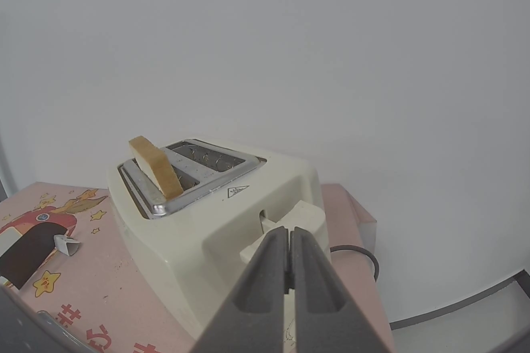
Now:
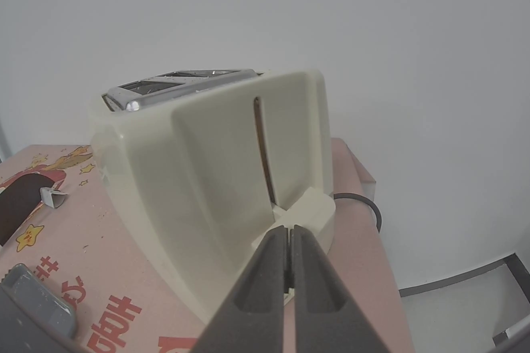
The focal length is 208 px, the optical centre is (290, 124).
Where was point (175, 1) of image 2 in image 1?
[176, 58]
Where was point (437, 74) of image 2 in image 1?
[429, 117]
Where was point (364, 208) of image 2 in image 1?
[361, 259]
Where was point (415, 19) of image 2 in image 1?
[406, 67]
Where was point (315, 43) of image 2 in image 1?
[311, 98]
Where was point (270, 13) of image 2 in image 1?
[266, 71]
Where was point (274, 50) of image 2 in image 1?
[272, 106]
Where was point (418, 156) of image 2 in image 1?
[415, 195]
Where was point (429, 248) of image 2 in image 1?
[434, 277]
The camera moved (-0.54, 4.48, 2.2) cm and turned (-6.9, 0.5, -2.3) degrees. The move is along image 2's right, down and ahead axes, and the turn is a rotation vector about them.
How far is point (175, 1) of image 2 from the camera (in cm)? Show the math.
In image 1: (176, 58)
Lens distortion: too large to triangulate
Depth by eye ≈ 30.1 cm
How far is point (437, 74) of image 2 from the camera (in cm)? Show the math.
In image 1: (429, 117)
Lens distortion: too large to triangulate
Depth by eye ≈ 31.3 cm
